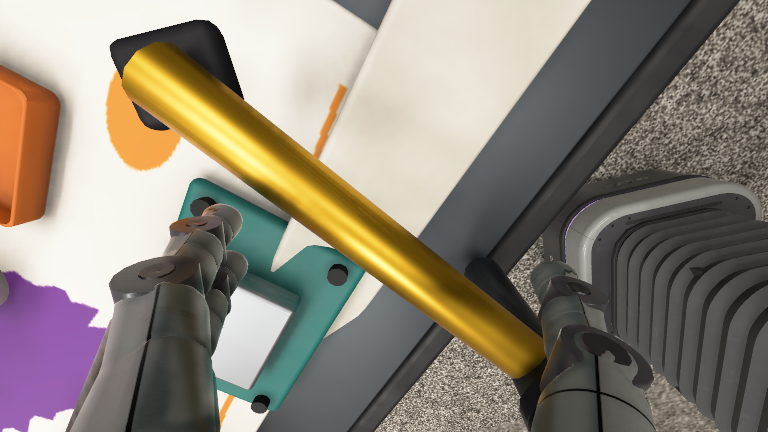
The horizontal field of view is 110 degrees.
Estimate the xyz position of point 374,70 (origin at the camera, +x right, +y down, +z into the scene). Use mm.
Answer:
(-5, -83, 155)

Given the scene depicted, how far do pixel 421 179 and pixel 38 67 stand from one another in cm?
27.6

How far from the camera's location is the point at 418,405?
4.456 ft

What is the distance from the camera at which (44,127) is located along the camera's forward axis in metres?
0.189

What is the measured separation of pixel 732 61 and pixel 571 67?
119.7cm

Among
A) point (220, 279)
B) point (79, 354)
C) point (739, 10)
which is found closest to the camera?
point (220, 279)

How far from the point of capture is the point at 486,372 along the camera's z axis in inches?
50.20

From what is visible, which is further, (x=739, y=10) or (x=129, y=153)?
(x=739, y=10)

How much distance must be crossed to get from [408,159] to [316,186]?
0.325 ft

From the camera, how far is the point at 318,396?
30.3cm

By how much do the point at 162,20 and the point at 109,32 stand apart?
38 millimetres

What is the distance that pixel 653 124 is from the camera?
2.942 feet

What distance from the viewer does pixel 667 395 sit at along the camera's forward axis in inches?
51.10

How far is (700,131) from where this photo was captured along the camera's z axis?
2.955 ft

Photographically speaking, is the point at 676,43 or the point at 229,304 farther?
the point at 676,43

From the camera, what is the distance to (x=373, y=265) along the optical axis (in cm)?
11.1

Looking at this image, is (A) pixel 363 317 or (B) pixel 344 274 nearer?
(B) pixel 344 274

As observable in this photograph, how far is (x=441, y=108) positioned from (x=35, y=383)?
1.615ft

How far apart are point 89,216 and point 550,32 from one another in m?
0.362

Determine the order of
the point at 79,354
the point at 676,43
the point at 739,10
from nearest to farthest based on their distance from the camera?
the point at 676,43
the point at 79,354
the point at 739,10

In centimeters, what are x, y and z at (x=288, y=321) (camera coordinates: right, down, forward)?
(-7.4, 8.2, 21.1)

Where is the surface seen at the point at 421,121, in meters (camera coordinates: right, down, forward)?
(0.024, -0.061, 0.174)

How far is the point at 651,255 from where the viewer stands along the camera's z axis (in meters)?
0.667
